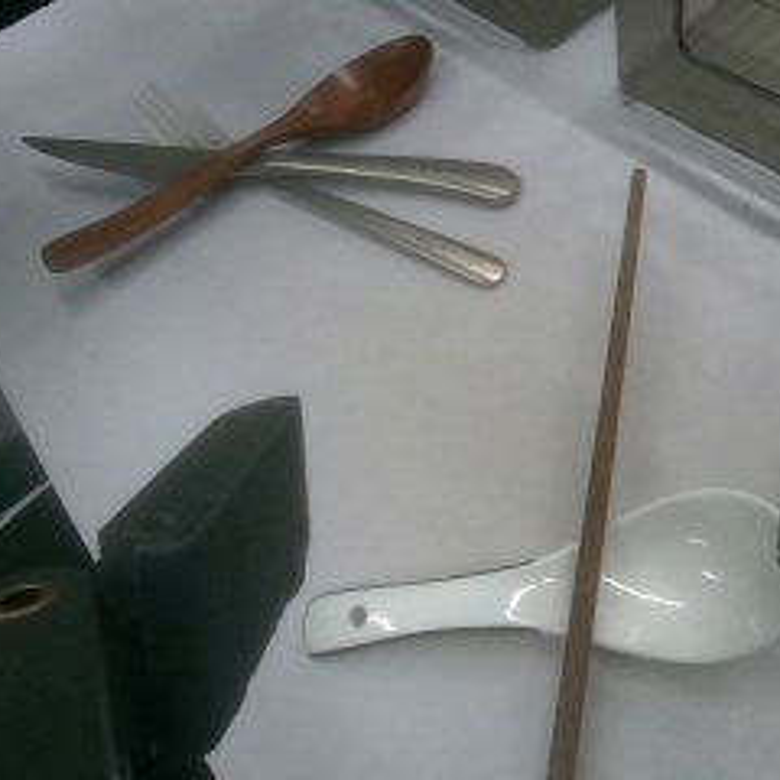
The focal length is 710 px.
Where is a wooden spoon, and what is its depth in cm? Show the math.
Pixel: (362, 95)
Endpoints: (44, 253), (431, 59)
Size in the image = sqrt((431 - 44)^2 + (253 - 59)^2) = 433 px
True size: about 17.7 cm
Depth = focal length * true size / size in the image = 710 * 17.7 / 433 = 29.0 cm
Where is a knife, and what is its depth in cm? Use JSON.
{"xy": [482, 183], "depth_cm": 27.3}
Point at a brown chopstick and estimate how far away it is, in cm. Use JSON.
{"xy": [612, 391], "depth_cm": 22.1}
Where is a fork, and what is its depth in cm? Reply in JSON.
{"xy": [177, 125], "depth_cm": 33.1}
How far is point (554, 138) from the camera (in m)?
0.283
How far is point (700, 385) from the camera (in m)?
0.219
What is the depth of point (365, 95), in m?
0.297
